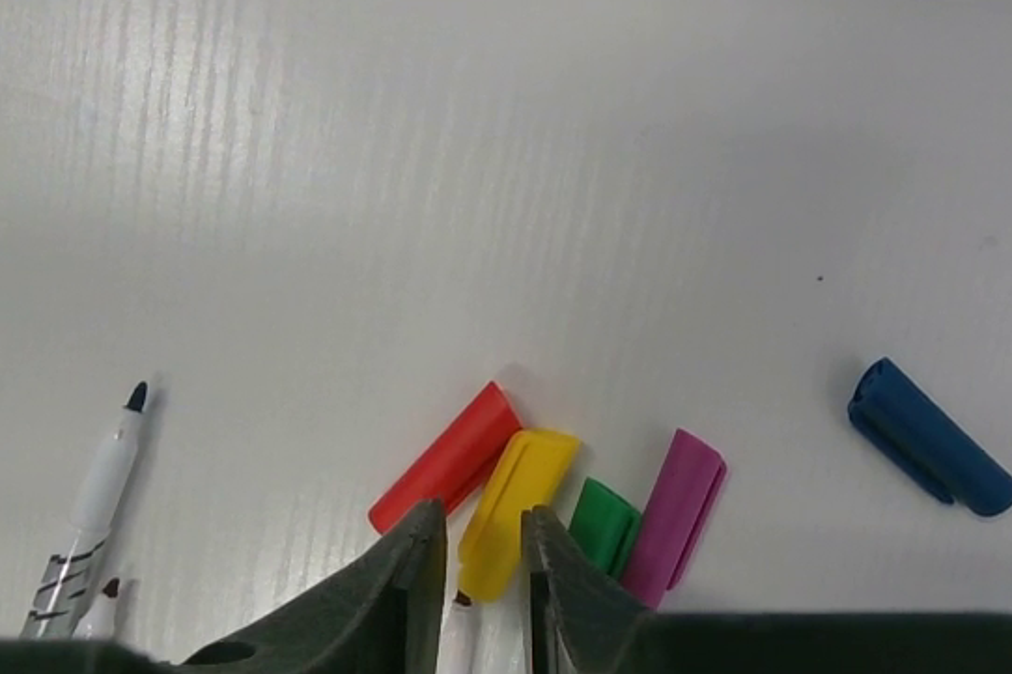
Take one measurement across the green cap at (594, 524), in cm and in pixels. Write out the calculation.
True size ≈ 1.4 cm
Endpoints: (573, 517), (633, 539)
Size in the image = √((633 − 573)² + (539 − 517)²) = 64 px
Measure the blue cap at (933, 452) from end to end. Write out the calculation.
True size ≈ 4.2 cm
Endpoints: (859, 381), (998, 514)
Size in the image = √((998 − 859)² + (514 − 381)²) = 192 px
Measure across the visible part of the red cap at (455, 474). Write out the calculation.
True size ≈ 1.4 cm
Endpoints: (428, 449), (472, 490)
Size in the image = √((472 − 428)² + (490 − 449)²) = 60 px
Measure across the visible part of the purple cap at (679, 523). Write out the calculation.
True size ≈ 1.4 cm
Endpoints: (644, 509), (700, 532)
Size in the image = √((700 − 644)² + (532 − 509)²) = 61 px
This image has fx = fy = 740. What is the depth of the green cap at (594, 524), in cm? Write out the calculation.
Depth = focal length × true size ÷ size in the image = 740 × 1.4 ÷ 64 = 16.2 cm
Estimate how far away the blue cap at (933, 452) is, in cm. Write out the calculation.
Depth = focal length × true size ÷ size in the image = 740 × 4.2 ÷ 192 = 16.2 cm
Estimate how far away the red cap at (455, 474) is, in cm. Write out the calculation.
Depth = focal length × true size ÷ size in the image = 740 × 1.4 ÷ 60 = 17.3 cm
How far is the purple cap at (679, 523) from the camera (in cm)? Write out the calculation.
Depth = focal length × true size ÷ size in the image = 740 × 1.4 ÷ 61 = 17.0 cm
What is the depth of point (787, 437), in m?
0.17
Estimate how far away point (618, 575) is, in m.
0.17
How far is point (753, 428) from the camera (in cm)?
16.7
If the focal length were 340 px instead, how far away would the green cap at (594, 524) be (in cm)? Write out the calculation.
Depth = focal length × true size ÷ size in the image = 340 × 1.4 ÷ 64 = 7.4 cm
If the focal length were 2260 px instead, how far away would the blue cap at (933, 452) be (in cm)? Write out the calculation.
Depth = focal length × true size ÷ size in the image = 2260 × 4.2 ÷ 192 = 49.4 cm
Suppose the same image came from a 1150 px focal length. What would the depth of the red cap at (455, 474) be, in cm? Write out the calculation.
Depth = focal length × true size ÷ size in the image = 1150 × 1.4 ÷ 60 = 26.8 cm
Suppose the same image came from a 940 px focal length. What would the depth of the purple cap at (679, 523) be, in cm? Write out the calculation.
Depth = focal length × true size ÷ size in the image = 940 × 1.4 ÷ 61 = 21.6 cm
